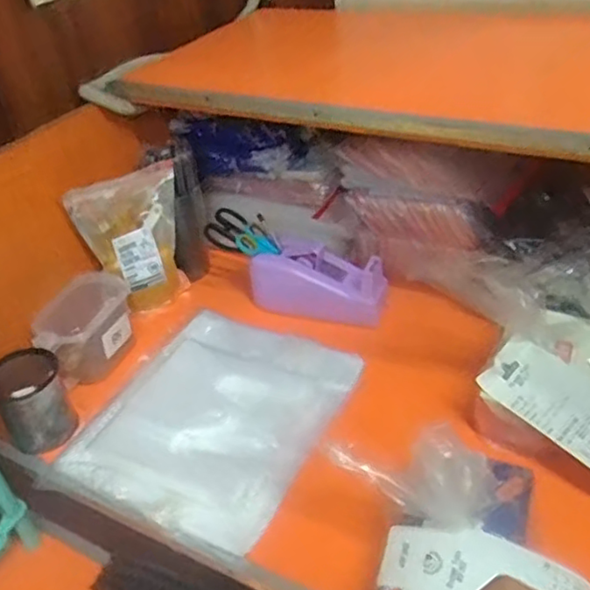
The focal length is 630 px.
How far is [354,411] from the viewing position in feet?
2.565

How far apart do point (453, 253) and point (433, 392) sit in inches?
9.53

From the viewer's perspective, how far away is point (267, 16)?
1124 mm

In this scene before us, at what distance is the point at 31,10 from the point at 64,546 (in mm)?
672

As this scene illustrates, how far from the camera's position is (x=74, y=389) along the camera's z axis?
0.838m

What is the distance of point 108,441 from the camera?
754 millimetres

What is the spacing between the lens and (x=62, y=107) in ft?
2.878

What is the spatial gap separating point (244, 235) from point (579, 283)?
448 millimetres

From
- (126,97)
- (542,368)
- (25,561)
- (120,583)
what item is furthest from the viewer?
(126,97)

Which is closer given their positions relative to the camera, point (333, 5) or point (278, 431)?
point (278, 431)

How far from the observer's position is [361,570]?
0.607m

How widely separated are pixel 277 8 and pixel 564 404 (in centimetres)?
83.9

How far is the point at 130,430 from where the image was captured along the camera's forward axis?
767mm

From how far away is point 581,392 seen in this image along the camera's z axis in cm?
67.1

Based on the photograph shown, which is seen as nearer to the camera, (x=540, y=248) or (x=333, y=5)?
(x=540, y=248)

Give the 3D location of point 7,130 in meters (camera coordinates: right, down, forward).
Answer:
(-0.372, -0.213, 0.819)

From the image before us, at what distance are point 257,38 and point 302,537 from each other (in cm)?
87.3

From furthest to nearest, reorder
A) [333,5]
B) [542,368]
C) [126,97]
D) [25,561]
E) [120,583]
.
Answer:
1. [333,5]
2. [126,97]
3. [25,561]
4. [542,368]
5. [120,583]

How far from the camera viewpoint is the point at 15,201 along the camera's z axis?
80.5 cm

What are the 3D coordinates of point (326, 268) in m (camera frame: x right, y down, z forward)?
(0.047, -0.039, 0.920)

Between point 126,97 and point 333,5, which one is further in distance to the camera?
point 333,5

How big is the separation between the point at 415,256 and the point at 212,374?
1.142ft

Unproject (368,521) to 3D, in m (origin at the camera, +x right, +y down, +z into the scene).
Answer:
(0.075, 0.231, 0.645)
